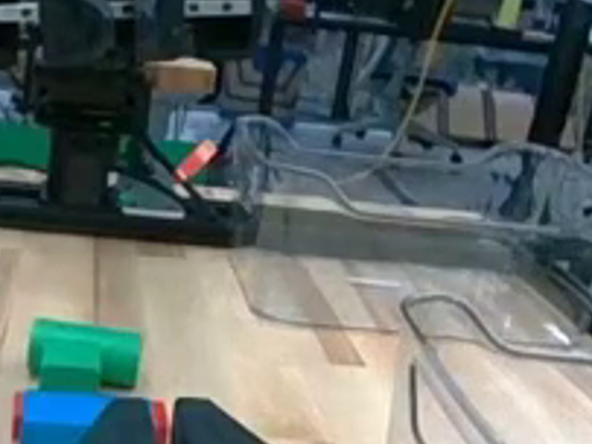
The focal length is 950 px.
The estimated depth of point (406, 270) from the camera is 31.2 in.
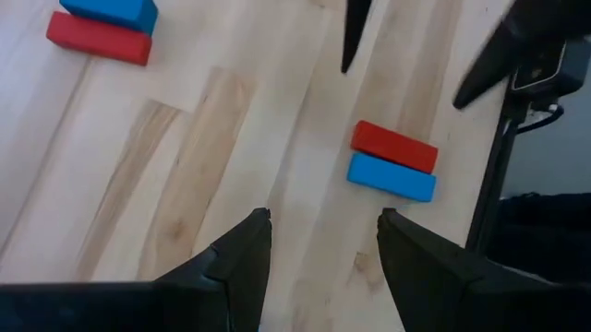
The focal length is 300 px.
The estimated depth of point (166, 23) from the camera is 10.5 in.
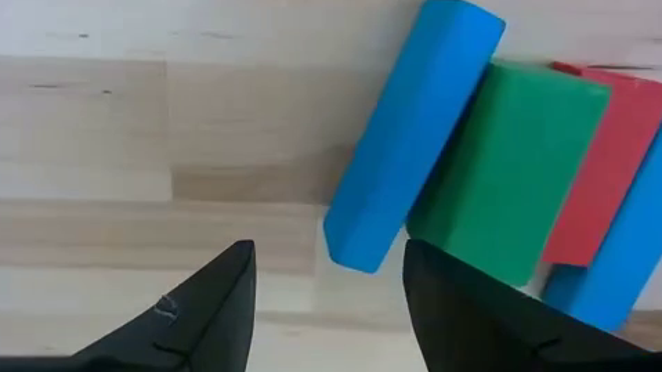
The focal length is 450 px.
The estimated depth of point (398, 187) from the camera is 4.9 in.
